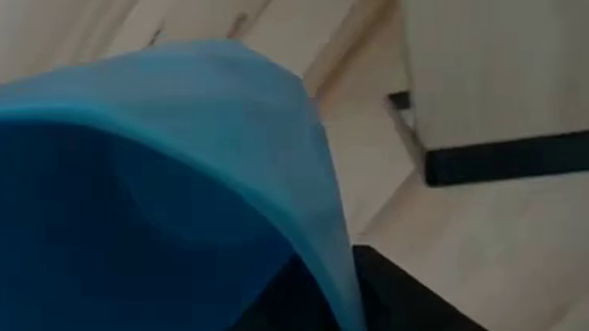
> point (248,272) or point (548,46) nearer to camera
Point (248,272)
> Find the depth of point (358,187).
Approx. 13.0 inches
> What distance is point (303,66) from the camera at?
Approx. 12.7 inches
